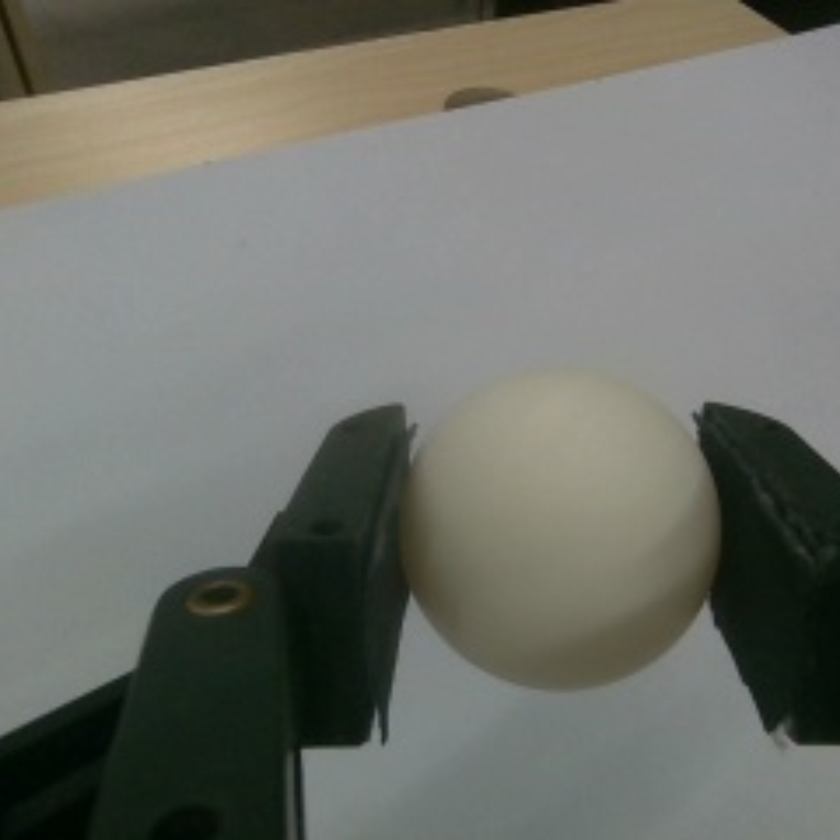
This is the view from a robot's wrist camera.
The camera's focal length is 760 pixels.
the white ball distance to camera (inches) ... 3
